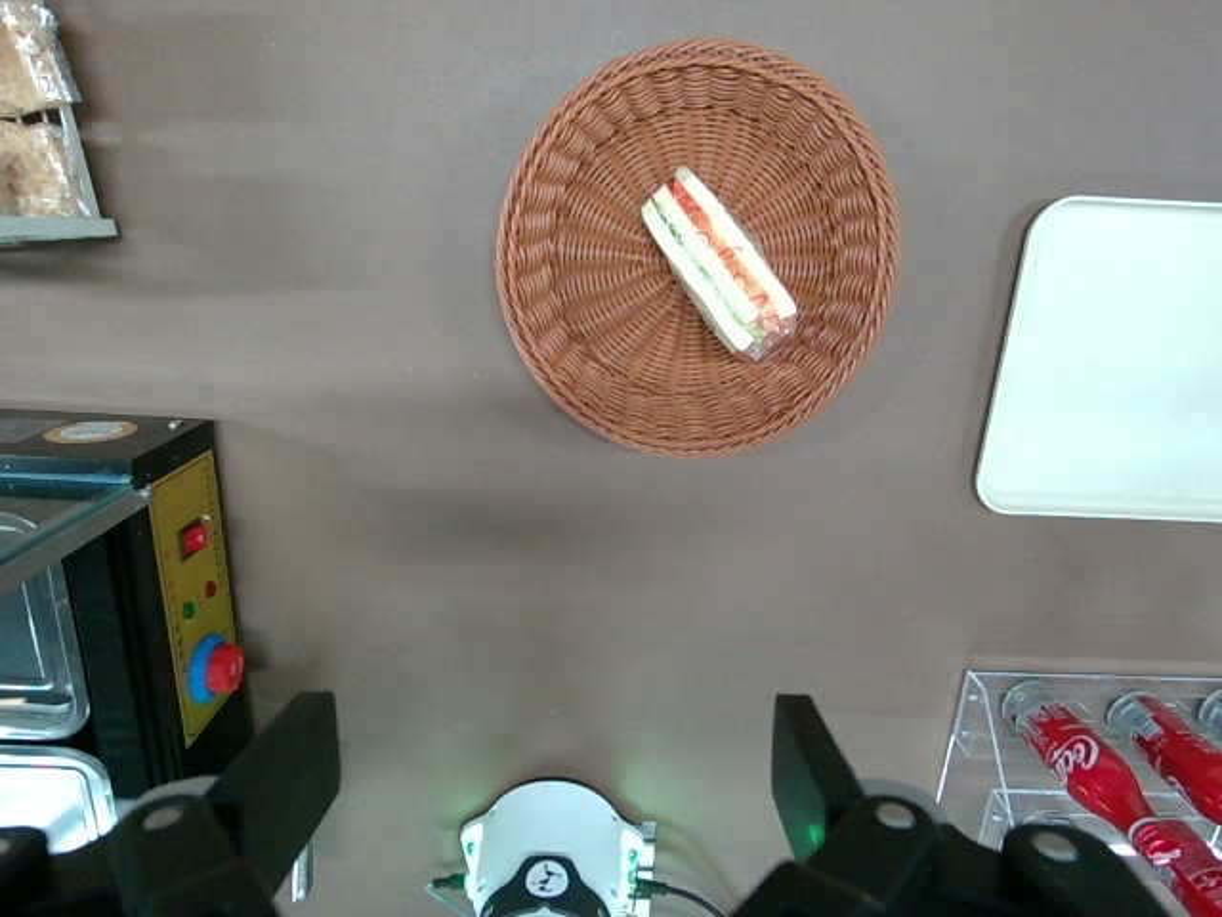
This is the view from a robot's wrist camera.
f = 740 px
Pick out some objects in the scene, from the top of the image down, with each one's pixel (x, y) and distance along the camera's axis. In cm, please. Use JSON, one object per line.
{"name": "white rack", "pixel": [62, 228], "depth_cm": 53.9}
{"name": "wrapped sandwich", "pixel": [724, 274], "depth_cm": 49.8}
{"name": "round wicker basket", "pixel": [590, 304], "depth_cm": 59.2}
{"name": "white rectangular tray", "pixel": [1108, 396], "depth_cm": 62.5}
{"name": "red soda bottle", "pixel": [1190, 765], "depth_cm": 63.7}
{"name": "red soda bottle", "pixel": [1095, 776], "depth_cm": 62.6}
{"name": "clear plastic bin", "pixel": [991, 782], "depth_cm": 75.8}

